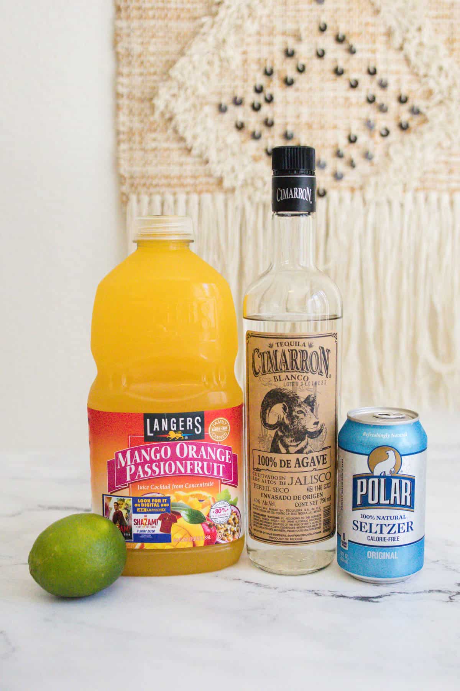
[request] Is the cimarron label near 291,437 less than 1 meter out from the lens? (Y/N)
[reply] Y.
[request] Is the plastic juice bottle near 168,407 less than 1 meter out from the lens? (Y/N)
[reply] Y.
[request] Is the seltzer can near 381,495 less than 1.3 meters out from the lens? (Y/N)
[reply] Y.
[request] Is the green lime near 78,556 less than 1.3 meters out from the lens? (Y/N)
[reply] Y.
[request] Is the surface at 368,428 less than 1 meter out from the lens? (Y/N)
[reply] Y.
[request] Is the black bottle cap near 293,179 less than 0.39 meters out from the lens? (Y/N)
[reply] N.
